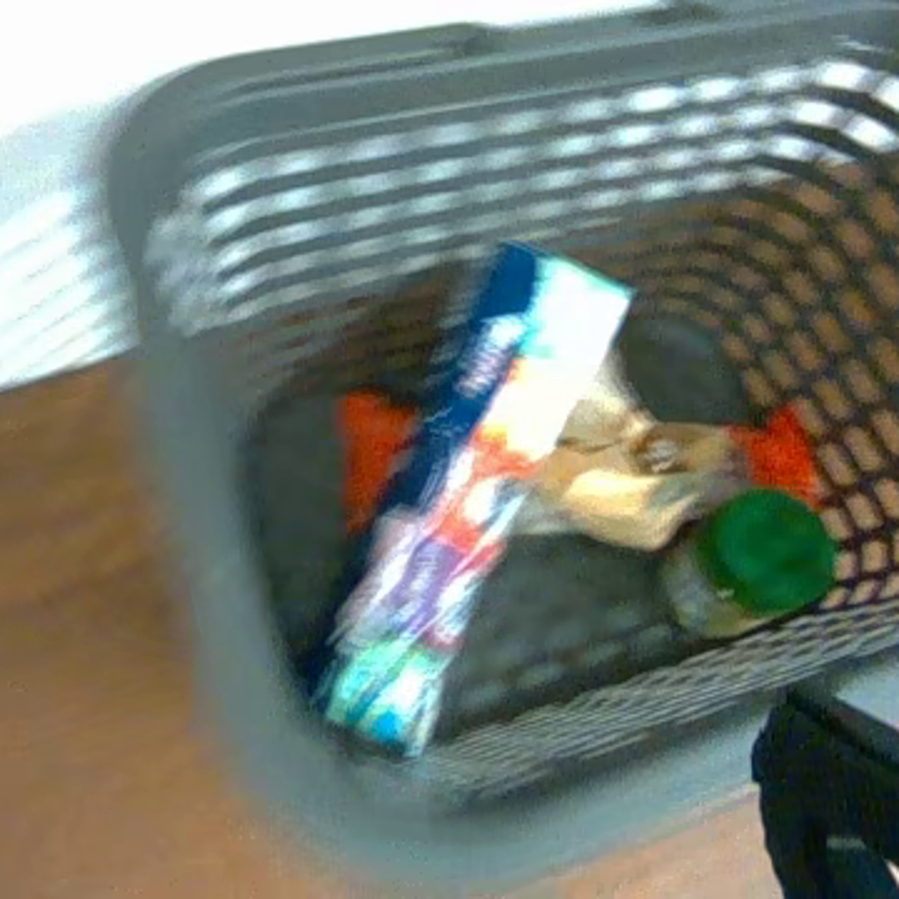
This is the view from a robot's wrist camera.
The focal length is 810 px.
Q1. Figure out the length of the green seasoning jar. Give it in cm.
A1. 9.4cm

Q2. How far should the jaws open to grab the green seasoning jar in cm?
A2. 6.3cm

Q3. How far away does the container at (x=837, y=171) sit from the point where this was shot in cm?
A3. 44.4cm

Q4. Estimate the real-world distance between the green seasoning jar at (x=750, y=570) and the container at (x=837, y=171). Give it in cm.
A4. 22.6cm

